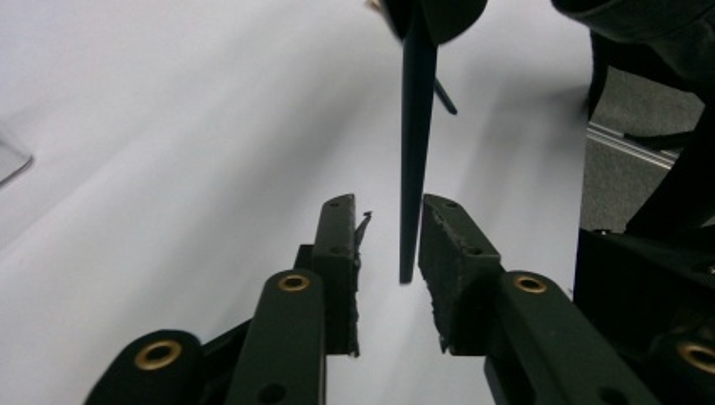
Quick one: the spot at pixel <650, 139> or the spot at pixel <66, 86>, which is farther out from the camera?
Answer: The spot at pixel <650, 139>
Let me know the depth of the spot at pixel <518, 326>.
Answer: Around 63mm
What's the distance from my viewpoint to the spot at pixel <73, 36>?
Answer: Around 271mm
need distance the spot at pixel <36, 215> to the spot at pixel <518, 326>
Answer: Around 236mm
